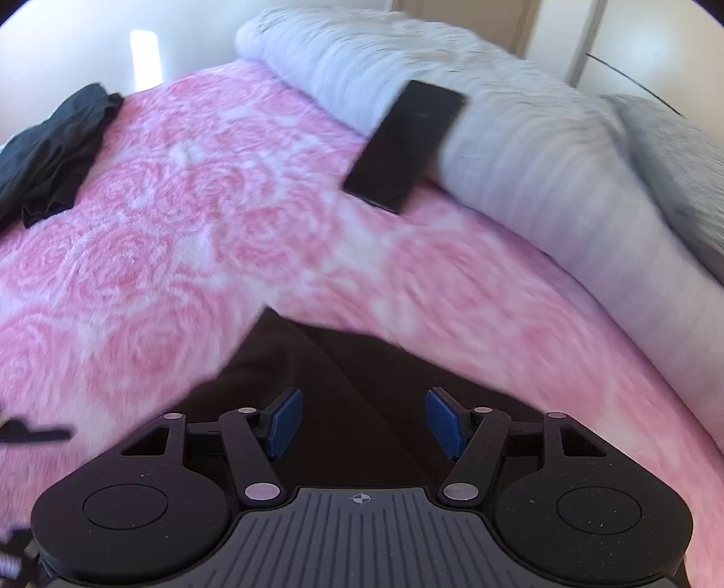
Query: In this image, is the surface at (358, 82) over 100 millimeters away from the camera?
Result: Yes
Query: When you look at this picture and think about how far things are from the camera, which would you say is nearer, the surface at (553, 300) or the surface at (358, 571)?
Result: The surface at (358, 571)
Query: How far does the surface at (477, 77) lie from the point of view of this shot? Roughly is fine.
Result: 273 millimeters
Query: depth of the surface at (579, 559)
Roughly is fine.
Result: 34 millimeters
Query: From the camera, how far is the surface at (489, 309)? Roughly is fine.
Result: 219 millimeters
